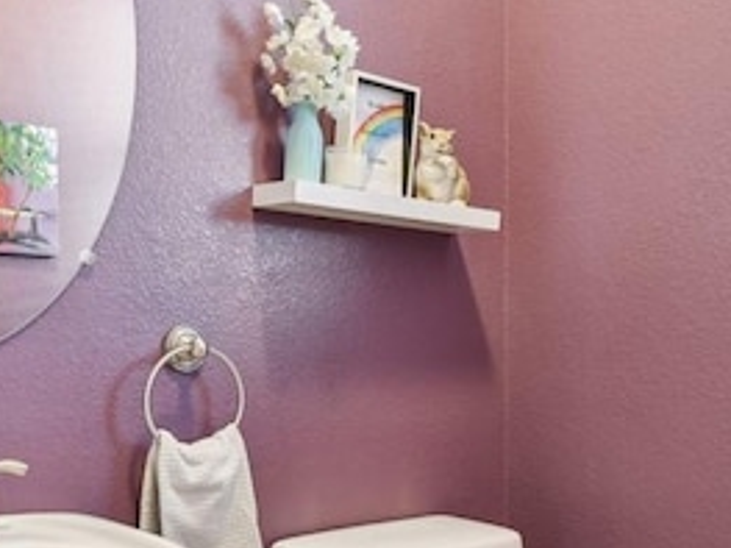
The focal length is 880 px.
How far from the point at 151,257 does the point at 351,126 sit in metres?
0.39

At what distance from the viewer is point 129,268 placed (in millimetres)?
1244

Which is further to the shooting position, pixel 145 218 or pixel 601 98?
pixel 601 98

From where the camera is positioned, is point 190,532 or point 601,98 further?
point 601,98

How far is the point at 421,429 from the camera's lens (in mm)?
1602

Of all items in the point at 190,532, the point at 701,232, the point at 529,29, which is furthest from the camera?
the point at 529,29

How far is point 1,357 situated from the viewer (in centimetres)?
112

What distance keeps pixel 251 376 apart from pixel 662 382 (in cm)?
69

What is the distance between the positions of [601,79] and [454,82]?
0.26 m

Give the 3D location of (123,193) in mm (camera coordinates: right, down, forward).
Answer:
(-347, -113, 1253)

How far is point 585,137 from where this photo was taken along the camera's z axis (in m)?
1.68

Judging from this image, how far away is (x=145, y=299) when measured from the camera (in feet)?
4.13

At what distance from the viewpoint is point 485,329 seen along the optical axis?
1.73m

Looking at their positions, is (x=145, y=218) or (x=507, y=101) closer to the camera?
(x=145, y=218)

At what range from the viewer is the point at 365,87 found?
152cm

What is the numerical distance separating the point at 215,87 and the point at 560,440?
2.91ft

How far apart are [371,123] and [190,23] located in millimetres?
338

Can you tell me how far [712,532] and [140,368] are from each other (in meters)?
0.94

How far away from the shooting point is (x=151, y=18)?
1.32 metres

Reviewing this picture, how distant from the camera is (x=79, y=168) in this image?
47.9 inches

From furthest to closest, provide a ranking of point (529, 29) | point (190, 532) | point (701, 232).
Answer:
point (529, 29) → point (701, 232) → point (190, 532)

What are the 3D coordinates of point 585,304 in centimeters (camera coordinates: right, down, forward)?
(39, 6, 164)

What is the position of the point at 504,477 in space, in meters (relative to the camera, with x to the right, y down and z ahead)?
(0.27, 0.40, 1.73)
